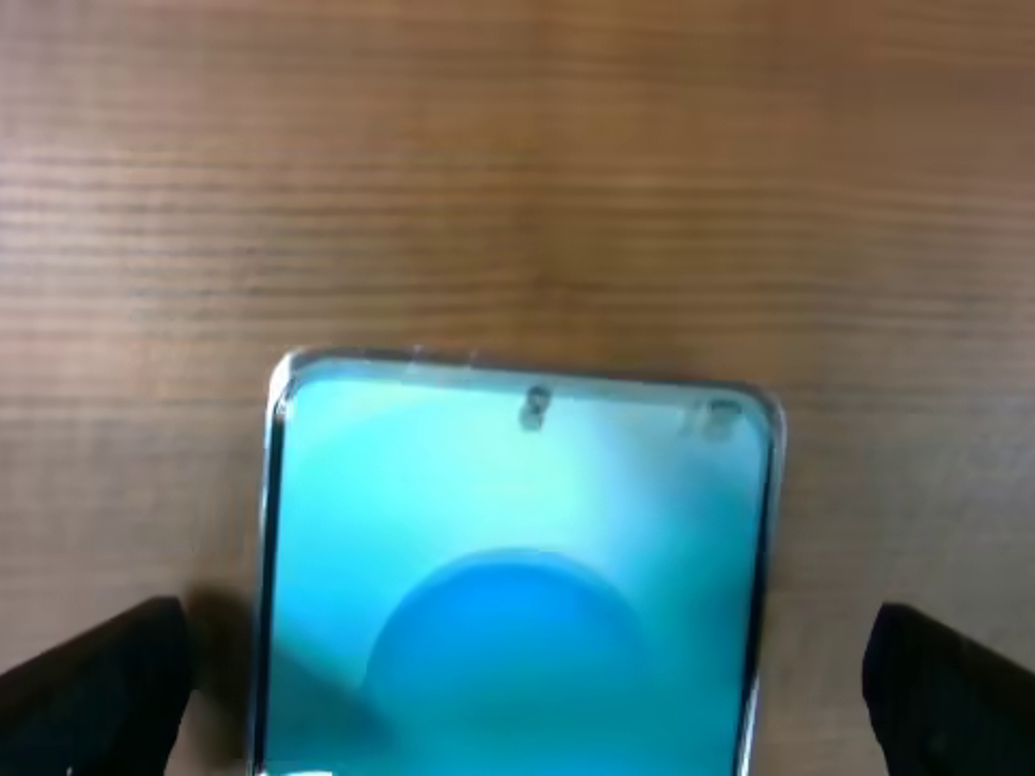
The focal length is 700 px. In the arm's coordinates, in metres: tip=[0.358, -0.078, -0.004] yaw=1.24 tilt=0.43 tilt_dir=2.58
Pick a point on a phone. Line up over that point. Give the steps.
Phone: pixel (522, 583)
Spot straight below the gripper: (529, 622)
Gap right in the image ≈ -0.001 m
Gap up in the image ≈ 0.006 m
Image right, in the arm's axes = (cos(yaw), sin(yaw)) = (cos(1.24), sin(1.24)) = (0.325, 0.946)
Image up, in the arm's axes = (-sin(yaw), cos(yaw)) = (-0.946, 0.325)
Move = gap right × image right + gap up × image up = -0.001 × (0.325, 0.946) + 0.006 × (-0.946, 0.325) = (-0.006, 0.001) m
New position = tip + move = (0.358, -0.078) + (-0.006, 0.001) = (0.352, -0.077) m
Length of the move = √((-0.006)² + 0.001²) = 0.006 m
Lined up to begin with (within 0.02 m)? 0.006 < 0.02, so yes
